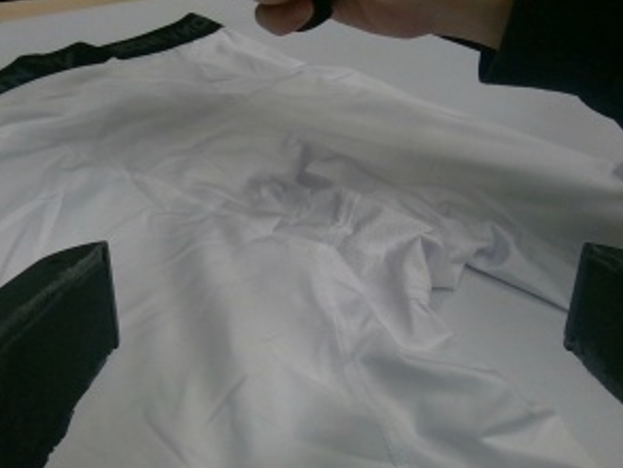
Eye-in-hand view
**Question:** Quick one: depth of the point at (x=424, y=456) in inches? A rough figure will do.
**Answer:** 6

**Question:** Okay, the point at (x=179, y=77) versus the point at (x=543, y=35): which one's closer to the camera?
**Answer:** point at (x=543, y=35)

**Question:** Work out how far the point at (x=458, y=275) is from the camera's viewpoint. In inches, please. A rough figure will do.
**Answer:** 9

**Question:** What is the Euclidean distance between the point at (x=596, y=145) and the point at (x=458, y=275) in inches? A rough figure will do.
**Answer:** 10

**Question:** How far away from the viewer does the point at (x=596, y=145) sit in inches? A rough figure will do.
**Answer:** 16

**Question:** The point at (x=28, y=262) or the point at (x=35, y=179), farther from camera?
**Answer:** point at (x=35, y=179)

